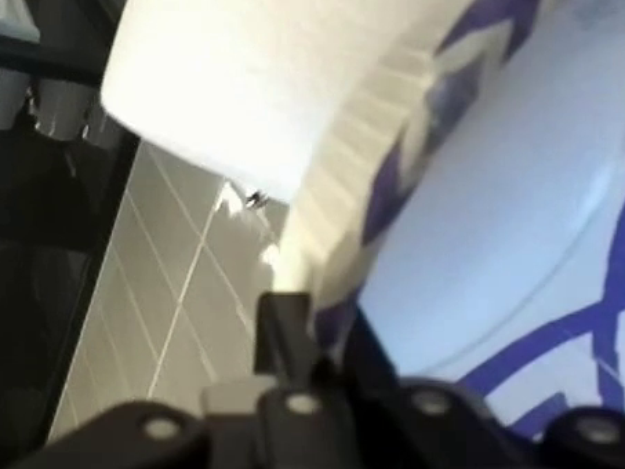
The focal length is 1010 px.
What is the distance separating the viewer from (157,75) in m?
0.40

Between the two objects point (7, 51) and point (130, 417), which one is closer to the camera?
point (130, 417)

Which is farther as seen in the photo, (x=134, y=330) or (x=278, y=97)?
(x=134, y=330)

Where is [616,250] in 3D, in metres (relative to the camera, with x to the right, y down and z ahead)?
(0.061, 0.003, 0.226)

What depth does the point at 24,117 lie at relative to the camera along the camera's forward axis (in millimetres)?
1751

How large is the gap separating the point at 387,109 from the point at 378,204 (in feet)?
0.05

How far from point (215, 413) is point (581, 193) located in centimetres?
11.5

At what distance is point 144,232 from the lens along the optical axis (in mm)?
1794

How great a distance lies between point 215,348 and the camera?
151.5 centimetres

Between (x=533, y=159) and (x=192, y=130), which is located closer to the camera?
(x=533, y=159)

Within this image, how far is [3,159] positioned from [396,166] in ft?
5.70

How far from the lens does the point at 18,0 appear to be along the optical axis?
1922 mm

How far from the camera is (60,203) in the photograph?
1.86 metres

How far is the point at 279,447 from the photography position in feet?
0.38

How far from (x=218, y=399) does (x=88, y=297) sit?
1.90 m

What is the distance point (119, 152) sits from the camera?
1833 millimetres

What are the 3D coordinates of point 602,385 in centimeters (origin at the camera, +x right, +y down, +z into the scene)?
(6.1, 3.3, 23.3)

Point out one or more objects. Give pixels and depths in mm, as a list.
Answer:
- bowl (610,173): 220 mm
